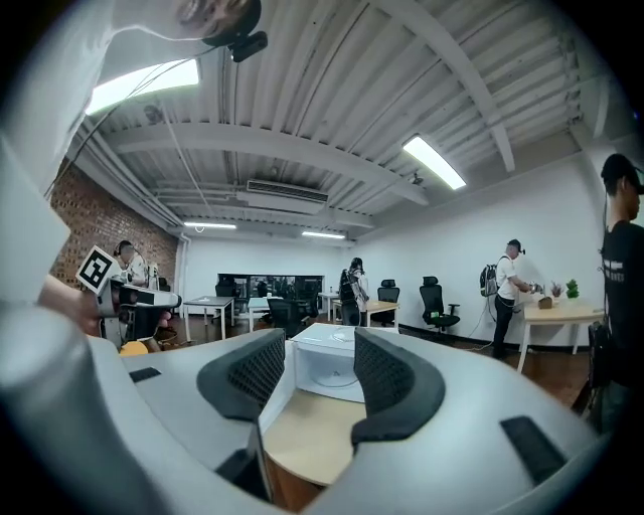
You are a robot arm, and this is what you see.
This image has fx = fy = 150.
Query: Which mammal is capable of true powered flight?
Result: The bat.
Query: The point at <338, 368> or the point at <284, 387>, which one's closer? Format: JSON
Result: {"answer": "point at <284, 387>"}
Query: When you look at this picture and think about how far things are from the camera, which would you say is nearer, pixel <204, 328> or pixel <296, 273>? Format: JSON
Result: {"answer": "pixel <204, 328>"}
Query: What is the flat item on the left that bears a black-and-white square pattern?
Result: It is a fiducial marker.
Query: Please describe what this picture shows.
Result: The picture is a wide-angle view, taken from above a gripper with dark textured fingers, of a white-walled room with several people, desks and office chairs beneath a corrugated ceiling.
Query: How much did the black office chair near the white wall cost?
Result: The price of the chair cannot be determined from the photo.
